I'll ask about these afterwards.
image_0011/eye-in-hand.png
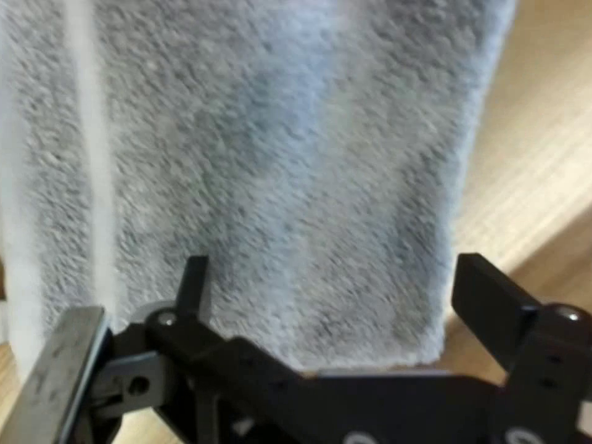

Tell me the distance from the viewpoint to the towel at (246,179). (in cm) 17.7 cm
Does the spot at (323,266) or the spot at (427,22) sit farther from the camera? the spot at (323,266)
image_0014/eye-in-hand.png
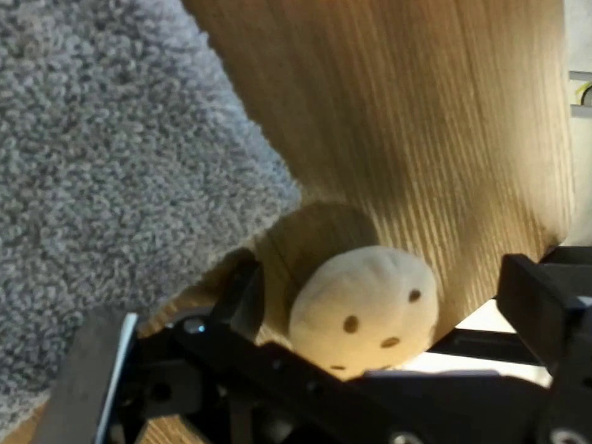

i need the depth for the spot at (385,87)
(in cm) 15.6 cm
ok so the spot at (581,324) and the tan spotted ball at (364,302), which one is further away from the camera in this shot the tan spotted ball at (364,302)
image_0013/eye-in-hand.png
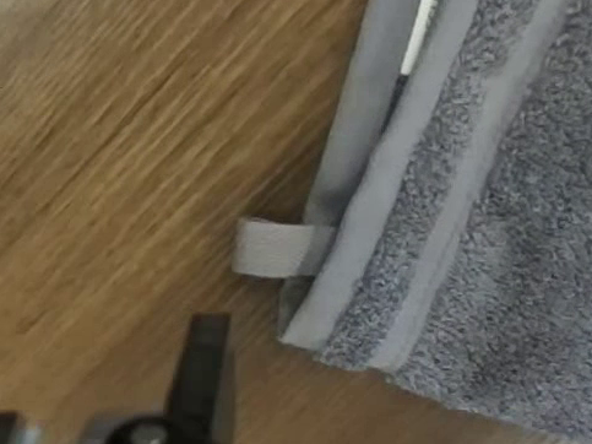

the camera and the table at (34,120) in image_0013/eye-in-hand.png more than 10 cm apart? yes
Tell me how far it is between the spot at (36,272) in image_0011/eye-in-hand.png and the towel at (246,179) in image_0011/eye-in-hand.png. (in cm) 9.6 cm
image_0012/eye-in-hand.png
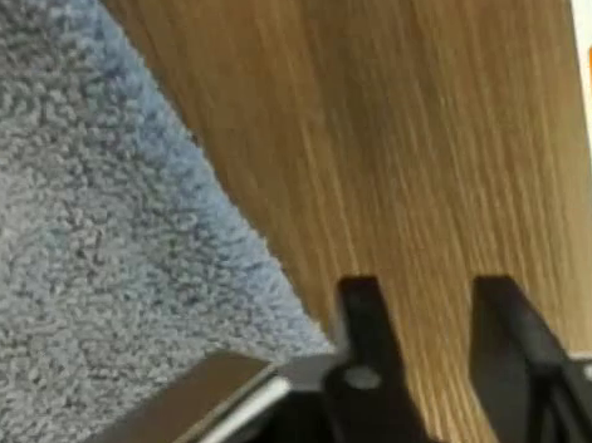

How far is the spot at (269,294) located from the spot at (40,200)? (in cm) 6.4 cm
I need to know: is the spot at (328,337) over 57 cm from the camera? no
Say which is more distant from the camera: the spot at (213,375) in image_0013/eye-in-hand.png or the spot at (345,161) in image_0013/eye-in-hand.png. the spot at (345,161) in image_0013/eye-in-hand.png
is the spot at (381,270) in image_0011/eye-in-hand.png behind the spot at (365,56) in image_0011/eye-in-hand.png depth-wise yes
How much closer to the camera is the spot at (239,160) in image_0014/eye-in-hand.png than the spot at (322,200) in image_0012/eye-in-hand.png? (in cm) 10.0 cm
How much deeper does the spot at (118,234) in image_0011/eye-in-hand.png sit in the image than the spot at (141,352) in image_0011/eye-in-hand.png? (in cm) 7.2 cm
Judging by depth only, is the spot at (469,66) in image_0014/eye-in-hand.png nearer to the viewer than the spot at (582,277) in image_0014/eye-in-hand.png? yes
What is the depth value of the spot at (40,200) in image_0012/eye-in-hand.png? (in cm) 19.0 cm
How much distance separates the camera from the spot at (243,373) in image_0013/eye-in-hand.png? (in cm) 30.7 cm
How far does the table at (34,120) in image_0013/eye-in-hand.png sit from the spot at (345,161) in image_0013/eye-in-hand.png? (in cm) 9.6 cm
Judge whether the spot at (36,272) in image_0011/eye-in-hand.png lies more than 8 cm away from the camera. yes
